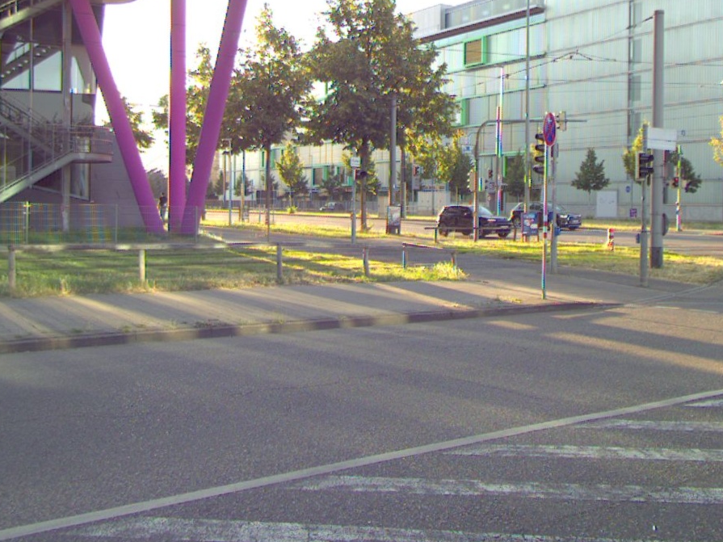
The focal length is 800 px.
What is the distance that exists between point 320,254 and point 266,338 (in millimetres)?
11957

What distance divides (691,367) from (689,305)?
19.9 feet

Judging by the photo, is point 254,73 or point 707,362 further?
point 254,73

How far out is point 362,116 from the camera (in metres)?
37.4

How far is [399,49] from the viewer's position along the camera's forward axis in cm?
3776

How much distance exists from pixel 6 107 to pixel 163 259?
1723cm

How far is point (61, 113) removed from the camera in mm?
31549

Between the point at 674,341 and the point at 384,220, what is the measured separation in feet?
91.1

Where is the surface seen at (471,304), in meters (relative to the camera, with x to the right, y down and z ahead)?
(1.72, 0.51, 12.79)

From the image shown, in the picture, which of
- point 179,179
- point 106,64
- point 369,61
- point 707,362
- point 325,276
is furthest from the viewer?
point 369,61

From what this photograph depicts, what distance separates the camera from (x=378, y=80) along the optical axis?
40548mm

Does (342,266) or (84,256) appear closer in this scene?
(342,266)

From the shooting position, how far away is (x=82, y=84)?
36.4 m

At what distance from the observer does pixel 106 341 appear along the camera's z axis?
356 inches

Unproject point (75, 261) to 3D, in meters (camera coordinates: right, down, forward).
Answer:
(-6.70, -0.22, 18.29)

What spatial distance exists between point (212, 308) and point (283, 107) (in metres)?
38.4

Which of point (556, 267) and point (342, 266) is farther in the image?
point (556, 267)

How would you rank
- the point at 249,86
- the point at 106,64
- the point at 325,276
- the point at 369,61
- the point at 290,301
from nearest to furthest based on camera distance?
the point at 290,301 < the point at 325,276 < the point at 106,64 < the point at 369,61 < the point at 249,86

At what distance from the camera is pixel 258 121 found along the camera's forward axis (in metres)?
46.5

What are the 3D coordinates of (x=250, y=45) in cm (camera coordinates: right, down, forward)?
(-692, -1339, 4811)

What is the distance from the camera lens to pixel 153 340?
914cm

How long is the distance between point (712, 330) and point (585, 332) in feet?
5.61

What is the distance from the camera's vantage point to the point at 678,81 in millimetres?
78003
